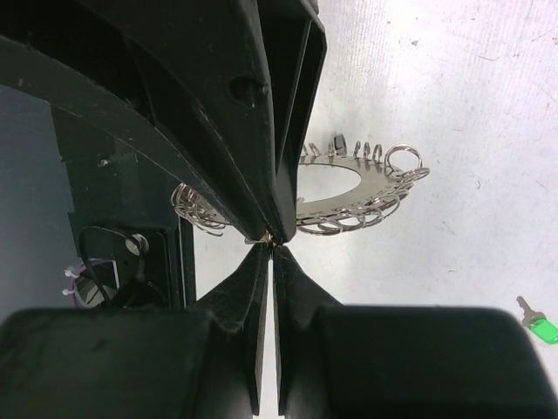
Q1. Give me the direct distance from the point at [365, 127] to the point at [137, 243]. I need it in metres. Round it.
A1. 0.30 metres

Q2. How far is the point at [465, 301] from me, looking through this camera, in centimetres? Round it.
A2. 42 centimetres

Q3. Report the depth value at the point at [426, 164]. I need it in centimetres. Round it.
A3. 36 centimetres

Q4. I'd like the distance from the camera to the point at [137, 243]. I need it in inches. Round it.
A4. 17 inches

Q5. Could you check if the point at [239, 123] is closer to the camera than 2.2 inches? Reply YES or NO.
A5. NO

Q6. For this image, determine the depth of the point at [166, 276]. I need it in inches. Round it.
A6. 17 inches

